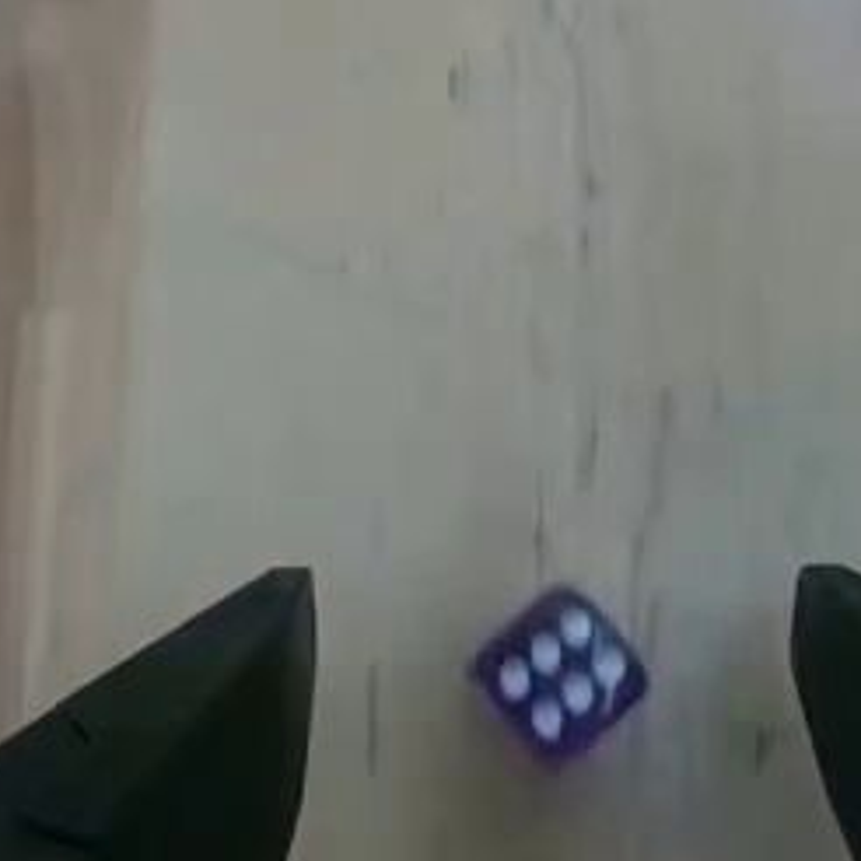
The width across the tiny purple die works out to 0.6 inches.
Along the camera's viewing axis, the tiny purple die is 4.4 inches out.
